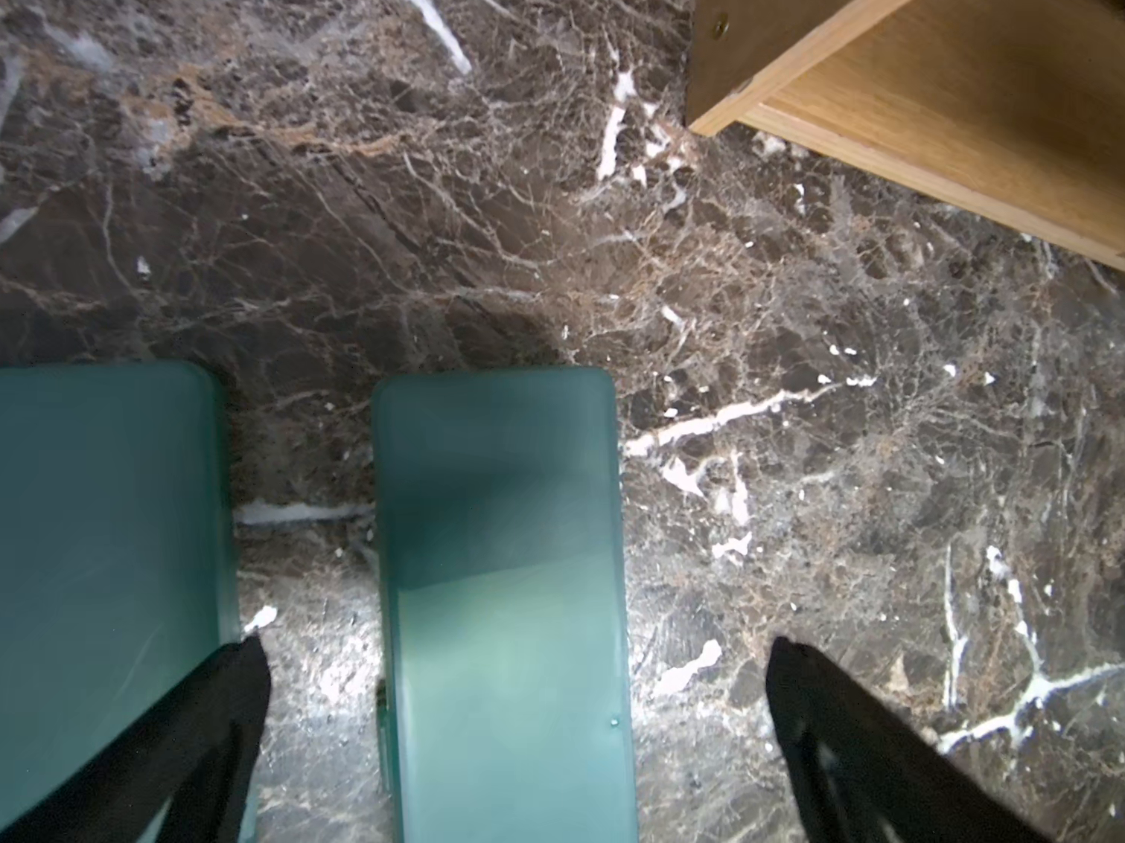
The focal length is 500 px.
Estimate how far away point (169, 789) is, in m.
0.07
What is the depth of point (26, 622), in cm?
10.0
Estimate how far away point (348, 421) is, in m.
0.15
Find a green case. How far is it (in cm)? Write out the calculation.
Pixel: (506, 739)
Opposite edges: (384, 615), (624, 603)
Span in the image = sqrt((624 - 384)^2 + (615 - 603)^2) = 240 px
Real span: about 6.6 cm
Distance from the camera = focal length * real span / span in the image = 500 * 6.6 / 240 = 13.8 cm
